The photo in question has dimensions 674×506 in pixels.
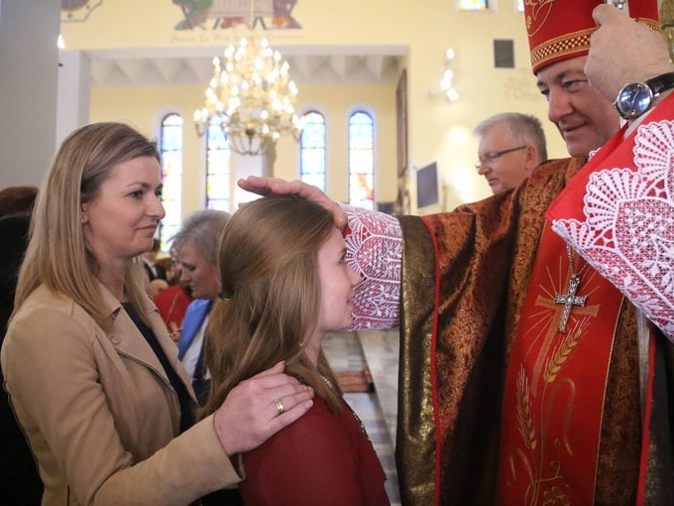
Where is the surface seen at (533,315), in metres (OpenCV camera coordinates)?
(0.47, 0.15, 1.42)

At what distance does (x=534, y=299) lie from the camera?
144 centimetres

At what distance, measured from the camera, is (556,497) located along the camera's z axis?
1.28 metres

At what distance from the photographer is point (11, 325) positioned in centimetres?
136

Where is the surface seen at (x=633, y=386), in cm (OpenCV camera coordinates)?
(61, 28, 123)

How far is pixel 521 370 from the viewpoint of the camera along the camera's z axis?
54.3 inches

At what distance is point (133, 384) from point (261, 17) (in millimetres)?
11433

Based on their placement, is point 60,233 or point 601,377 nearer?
point 601,377

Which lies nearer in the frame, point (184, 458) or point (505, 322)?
point (184, 458)

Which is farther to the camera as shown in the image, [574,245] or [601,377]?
[601,377]

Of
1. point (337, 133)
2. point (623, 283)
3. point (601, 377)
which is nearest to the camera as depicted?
point (623, 283)

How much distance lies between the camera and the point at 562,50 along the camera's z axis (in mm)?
1548

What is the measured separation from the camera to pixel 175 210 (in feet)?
53.9

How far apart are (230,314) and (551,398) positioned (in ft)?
2.39

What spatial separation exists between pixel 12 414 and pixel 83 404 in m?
0.57

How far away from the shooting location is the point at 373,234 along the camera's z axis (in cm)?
151

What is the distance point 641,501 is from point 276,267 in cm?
80

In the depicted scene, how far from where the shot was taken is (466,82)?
38.8ft

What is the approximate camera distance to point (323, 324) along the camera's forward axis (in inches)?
50.4

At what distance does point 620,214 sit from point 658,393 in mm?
341

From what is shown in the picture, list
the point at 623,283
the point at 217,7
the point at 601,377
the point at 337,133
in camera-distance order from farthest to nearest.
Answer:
the point at 337,133 > the point at 217,7 > the point at 601,377 > the point at 623,283

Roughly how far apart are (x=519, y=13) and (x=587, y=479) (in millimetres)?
12381

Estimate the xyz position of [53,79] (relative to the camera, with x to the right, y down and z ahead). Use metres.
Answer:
(-1.75, -1.07, 3.67)
